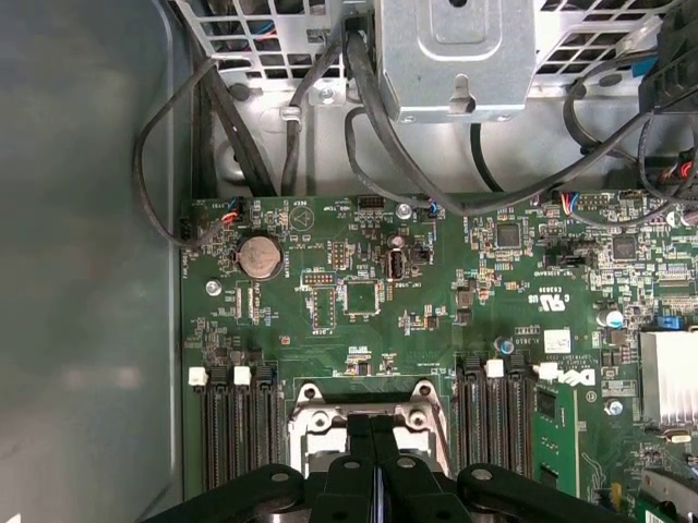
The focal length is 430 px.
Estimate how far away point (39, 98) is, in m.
0.120
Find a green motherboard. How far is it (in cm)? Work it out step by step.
Pixel: (362, 296)
Edges: (183, 341), (640, 357)
Size in pixels = √((640 − 183)² + (357 − 341)²) = 457 px
True size ≈ 22.6 cm
Depth = focal length × true size ÷ size in pixels = 430 × 22.6 ÷ 457 = 21.3 cm
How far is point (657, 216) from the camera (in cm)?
20.2
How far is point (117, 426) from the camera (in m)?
0.156
